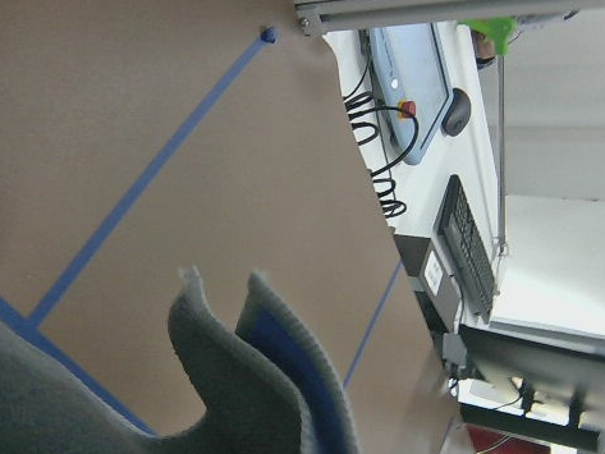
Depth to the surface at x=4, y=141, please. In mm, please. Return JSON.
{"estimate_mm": 311}
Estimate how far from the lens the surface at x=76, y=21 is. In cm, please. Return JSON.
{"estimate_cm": 35}
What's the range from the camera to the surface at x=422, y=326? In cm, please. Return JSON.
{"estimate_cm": 76}
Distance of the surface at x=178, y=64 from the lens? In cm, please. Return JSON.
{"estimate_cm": 41}
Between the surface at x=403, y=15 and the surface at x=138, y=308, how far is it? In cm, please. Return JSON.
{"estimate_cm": 33}
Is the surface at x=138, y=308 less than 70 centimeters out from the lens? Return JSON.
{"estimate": true}
